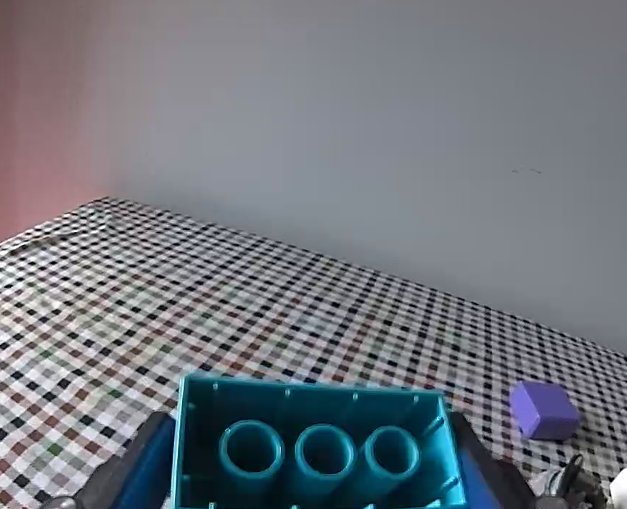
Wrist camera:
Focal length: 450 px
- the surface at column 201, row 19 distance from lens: 41.5 centimeters
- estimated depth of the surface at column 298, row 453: 9.5 centimeters
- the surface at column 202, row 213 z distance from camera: 48.7 centimeters
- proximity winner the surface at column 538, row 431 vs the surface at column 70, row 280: the surface at column 538, row 431
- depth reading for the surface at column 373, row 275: 42.0 centimeters
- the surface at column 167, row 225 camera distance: 43.8 centimeters
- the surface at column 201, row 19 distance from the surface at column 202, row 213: 21.7 centimeters
